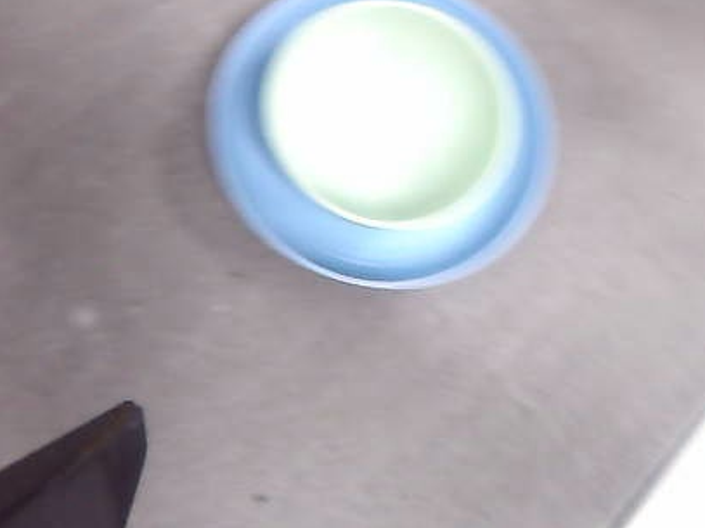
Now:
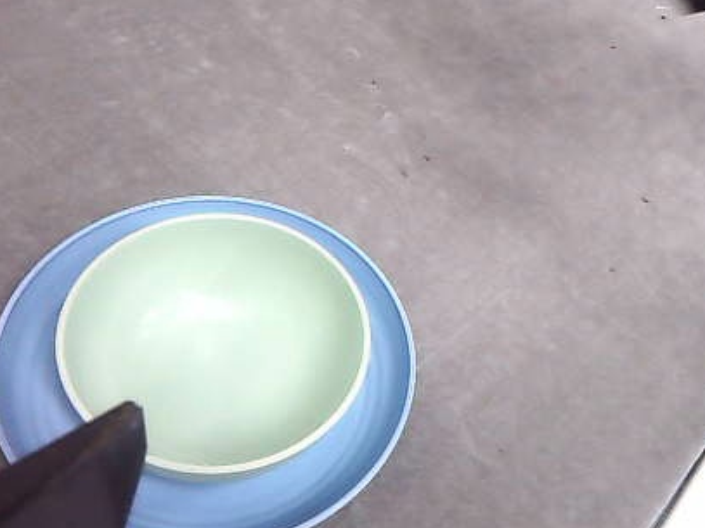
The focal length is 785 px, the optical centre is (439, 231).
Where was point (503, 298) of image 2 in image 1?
[557, 229]
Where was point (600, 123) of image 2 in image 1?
[689, 0]
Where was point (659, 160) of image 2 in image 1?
out of view
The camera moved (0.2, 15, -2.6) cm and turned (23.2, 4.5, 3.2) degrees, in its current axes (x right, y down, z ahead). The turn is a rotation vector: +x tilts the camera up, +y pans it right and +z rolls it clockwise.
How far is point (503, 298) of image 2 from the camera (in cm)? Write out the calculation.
Same point in image 1: (557, 229)
Lens distortion: small
Corrected for the turn = (557, 229) rotated by (-23.2, -4.5, -3.2) degrees = (510, 558)
Shift in y = 558 - 298 = 260 px
Pixels from centre = 558 - 231 = 327 px
Depth = (focal length * move down - pixels from centre * move ahead) / shift = (785 * 15 - 327 * (-2.6)) / 260 = (11775 - (-850.2)) / 260 = 12625.2 / 260 = 48.6 cm
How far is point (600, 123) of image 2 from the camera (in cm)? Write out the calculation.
Same point in image 1: (689, 0)
Lens distortion: small
Corrected for the turn = (689, 0) rotated by (-23.2, -4.5, -3.2) degrees = (610, 315)
Shift in y = 315 - 123 = 192 px
Pixels from centre = 315 - 231 = 84 px
Depth = (focal length * move down - pixels from centre * move ahead) / shift = (785 * 15 - 84 * (-2.6)) / 192 = (11775 - (-218.4)) / 192 = 11993.4 / 192 = 62.5 cm
